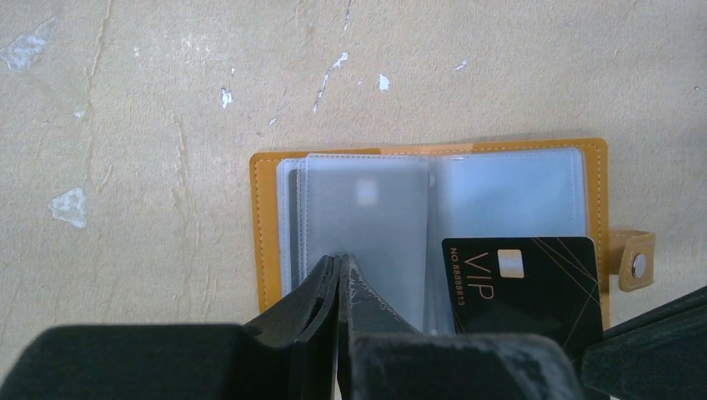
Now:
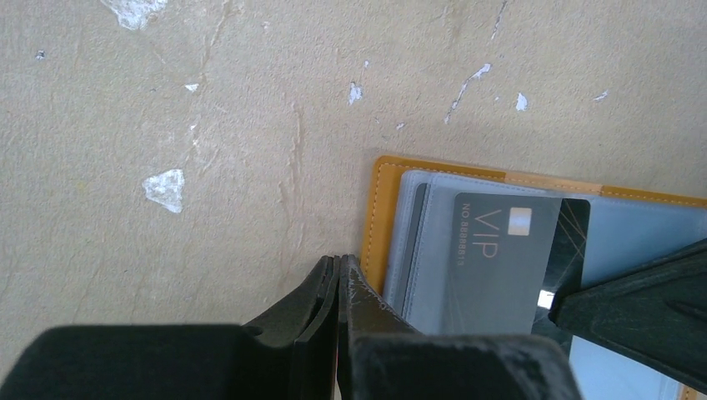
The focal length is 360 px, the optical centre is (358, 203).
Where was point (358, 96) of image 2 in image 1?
[229, 100]
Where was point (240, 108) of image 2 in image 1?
[126, 126]
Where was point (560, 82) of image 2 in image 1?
[418, 58]
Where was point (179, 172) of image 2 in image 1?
[80, 190]
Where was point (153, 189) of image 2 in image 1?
[59, 209]
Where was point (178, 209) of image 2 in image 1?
[83, 224]
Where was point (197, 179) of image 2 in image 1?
[96, 195]
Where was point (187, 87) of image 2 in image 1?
[76, 114]
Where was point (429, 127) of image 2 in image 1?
[300, 118]
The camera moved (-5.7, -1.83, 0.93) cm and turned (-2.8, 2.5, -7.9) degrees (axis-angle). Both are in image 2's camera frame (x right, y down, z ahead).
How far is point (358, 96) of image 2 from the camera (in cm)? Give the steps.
In image 1: (229, 100)
Lens distortion: small
With the camera's turn undone = (229, 100) rotated by (2.8, -2.5, 7.9) degrees = (226, 60)
Shift in x = 226 - 358 = -132 px
Pixels from centre = 226 - 358 = -132 px
Depth = (focal length · move right - pixels from centre · move ahead) / shift = (360 · (-5.7) - (-132) · 0.93) / (-132) = (-2052 - (-122.76)) / (-132) = -1929.24 / (-132) = 14.6 cm
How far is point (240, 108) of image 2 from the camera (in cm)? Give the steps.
In image 1: (126, 126)
Lens distortion: small
With the camera's turn undone = (126, 126) rotated by (2.8, -2.5, 7.9) degrees = (114, 71)
Shift in x = 114 - 240 = -126 px
Pixels from centre = 114 - 358 = -244 px
Depth = (focal length · move right - pixels from centre · move ahead) / shift = (360 · (-5.7) - (-244) · 0.93) / (-126) = (-2052 - (-226.92)) / (-126) = -1825.08 / (-126) = 14.5 cm
